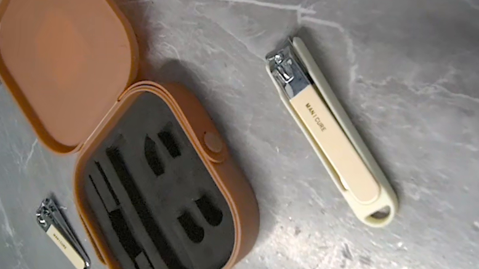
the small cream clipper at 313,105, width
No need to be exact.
I'd say 2 centimeters.
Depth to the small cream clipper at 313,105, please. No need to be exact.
I'd say 18 centimeters.
